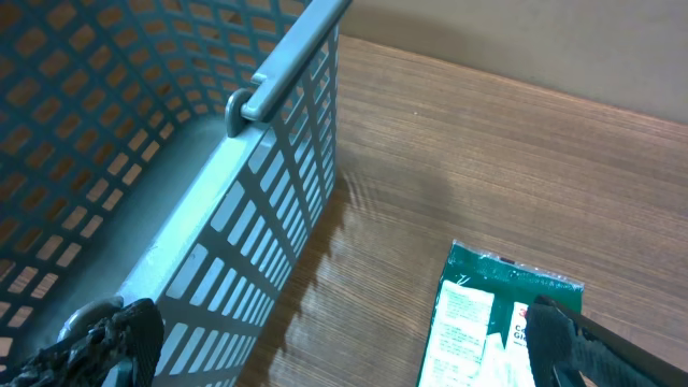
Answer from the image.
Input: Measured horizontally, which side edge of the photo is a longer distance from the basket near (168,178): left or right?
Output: right
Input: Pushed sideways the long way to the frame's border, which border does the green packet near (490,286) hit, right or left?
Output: left
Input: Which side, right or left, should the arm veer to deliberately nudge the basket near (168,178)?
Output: left
